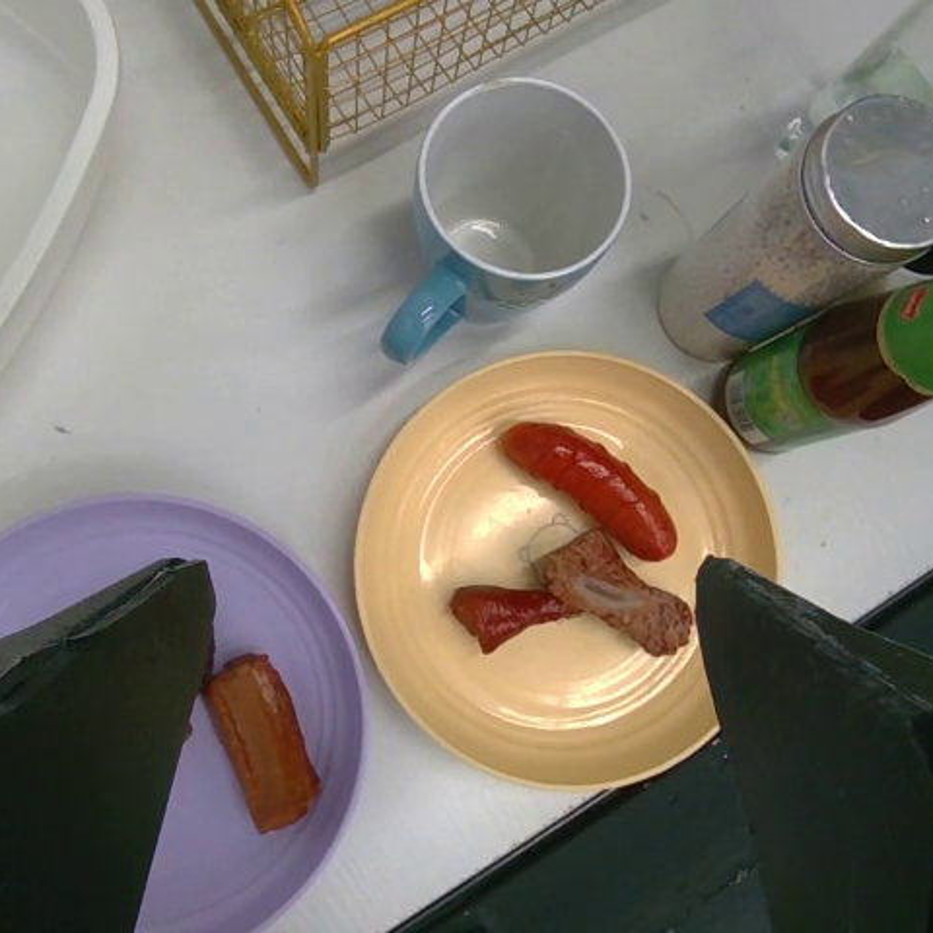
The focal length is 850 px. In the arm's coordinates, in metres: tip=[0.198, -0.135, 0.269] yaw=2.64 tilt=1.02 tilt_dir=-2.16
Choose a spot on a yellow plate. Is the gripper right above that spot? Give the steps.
Yellow plate: at (576, 714)
Spot straight below the gripper: (382, 585)
Gap right in the picture ≈ 0.091 m
Gap up in the picture ≈ -0.058 m
Picture right, in the arm's axes = (cos(yaw), sin(yaw)) = (cos(2.64), sin(2.64)) = (-0.877, 0.481)
Picture up, in the arm's axes = (-sin(yaw), cos(yaw)) = (-0.481, -0.877)
Move = gap right × picture right + gap up × picture up = 0.091 × (-0.877, 0.481) + (-0.058) × (-0.481, -0.877) = (-0.052, 0.095) m
Target = tip + move = (0.198, -0.135) + (-0.052, 0.095) = (0.146, -0.040) m
Distance to move = √((-0.052)² + 0.095²) = 0.108 m
Lined up (within 0.02 m)? 0.108 ≥ 0.02, so no
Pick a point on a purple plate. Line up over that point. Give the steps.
Purple plate: at (232, 873)
Spot straight below the gripper: (382, 585)
Gap right in the picture ≈ -0.062 m
Gap up in the picture ≈ -0.123 m
Picture right, in the arm's axes = (cos(yaw), sin(yaw)) = (cos(2.64), sin(2.64)) = (-0.877, 0.481)
Picture up, in the arm's axes = (-sin(yaw), cos(yaw)) = (-0.481, -0.877)
Move = gap right × picture right + gap up × picture up = -0.062 × (-0.877, 0.481) + (-0.123) × (-0.481, -0.877) = (0.114, 0.078) m
Target = tip + move = (0.198, -0.135) + (0.114, 0.078) = (0.312, -0.057) m
Distance to move = √(0.114² + 0.078²) = 0.138 m
Already lined up (within 0.02 m)? 0.138 ≥ 0.02, so no
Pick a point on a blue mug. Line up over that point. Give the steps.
Blue mug: at (523, 166)
Spot straight below the gripper: (382, 585)
Gap right in the picture ≈ 0.057 m
Gap up in the picture ≈ 0.182 m
Picture right, in the arm's axes = (cos(yaw), sin(yaw)) = (cos(2.64), sin(2.64)) = (-0.877, 0.481)
Picture up, in the arm's axes = (-sin(yaw), cos(yaw)) = (-0.481, -0.877)
Move = gap right × picture right + gap up × picture up = 0.057 × (-0.877, 0.481) + 0.182 × (-0.481, -0.877) = (-0.138, -0.132) m
Target = tip + move = (0.198, -0.135) + (-0.138, -0.132) = (0.060, -0.267) m
Distance to move = √((-0.138)² + (-0.132)²) = 0.191 m
Already lined up (within 0.02 m)? 0.191 ≥ 0.02, so no
